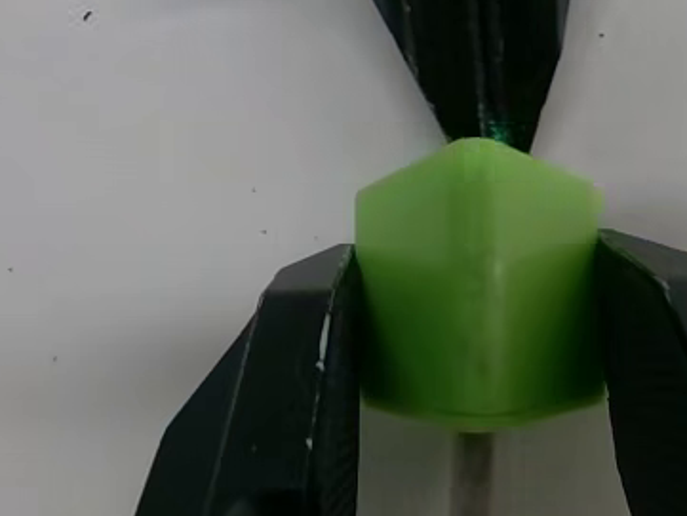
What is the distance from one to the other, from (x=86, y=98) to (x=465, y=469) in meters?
0.07

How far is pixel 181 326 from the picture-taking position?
0.337 ft

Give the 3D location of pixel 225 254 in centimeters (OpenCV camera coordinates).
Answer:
(-1.6, -0.1, 10.3)

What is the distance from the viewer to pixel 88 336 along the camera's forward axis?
104 millimetres

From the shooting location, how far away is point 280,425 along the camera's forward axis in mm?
65

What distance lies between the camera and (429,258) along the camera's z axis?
0.08 meters

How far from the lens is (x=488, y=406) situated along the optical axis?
0.249ft

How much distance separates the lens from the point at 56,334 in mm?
105

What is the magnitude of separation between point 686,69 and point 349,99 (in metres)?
0.05

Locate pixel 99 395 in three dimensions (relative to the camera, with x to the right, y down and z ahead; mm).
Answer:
(-32, 18, 103)

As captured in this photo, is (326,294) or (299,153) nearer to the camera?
(326,294)

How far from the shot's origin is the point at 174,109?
4.21 inches

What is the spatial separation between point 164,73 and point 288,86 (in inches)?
0.72

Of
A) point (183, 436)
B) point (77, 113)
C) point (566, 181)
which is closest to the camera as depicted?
point (183, 436)

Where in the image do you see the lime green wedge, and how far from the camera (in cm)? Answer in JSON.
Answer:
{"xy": [476, 292], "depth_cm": 7.6}

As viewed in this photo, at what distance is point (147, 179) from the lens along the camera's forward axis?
0.348ft

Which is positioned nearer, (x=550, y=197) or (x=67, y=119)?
(x=550, y=197)

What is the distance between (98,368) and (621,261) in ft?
0.23
